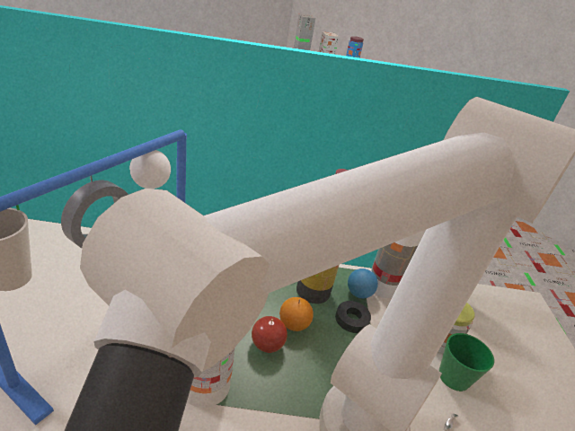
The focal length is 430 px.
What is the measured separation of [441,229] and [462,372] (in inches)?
14.64

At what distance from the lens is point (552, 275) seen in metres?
2.388

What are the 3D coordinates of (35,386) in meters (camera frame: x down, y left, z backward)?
(0.277, 0.408, -0.678)

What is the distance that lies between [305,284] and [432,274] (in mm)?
407

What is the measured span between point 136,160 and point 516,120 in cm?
53.5

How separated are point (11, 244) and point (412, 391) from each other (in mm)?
539

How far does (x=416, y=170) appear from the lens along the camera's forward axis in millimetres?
417

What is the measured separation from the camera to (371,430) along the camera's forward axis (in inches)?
25.36

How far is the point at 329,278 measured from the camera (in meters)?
0.892

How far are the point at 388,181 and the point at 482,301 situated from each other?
75.0 centimetres

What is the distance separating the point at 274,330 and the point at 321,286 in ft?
0.543

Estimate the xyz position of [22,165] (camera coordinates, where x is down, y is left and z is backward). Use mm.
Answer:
(-151, 800, -1264)

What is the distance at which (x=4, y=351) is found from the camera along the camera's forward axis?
2.002 feet

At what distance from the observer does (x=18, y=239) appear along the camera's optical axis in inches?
20.16

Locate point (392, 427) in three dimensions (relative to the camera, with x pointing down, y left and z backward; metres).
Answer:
(0.286, -0.140, -0.590)

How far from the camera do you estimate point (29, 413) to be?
0.630 metres

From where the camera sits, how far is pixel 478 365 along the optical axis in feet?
2.671

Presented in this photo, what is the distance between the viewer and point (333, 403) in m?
0.705
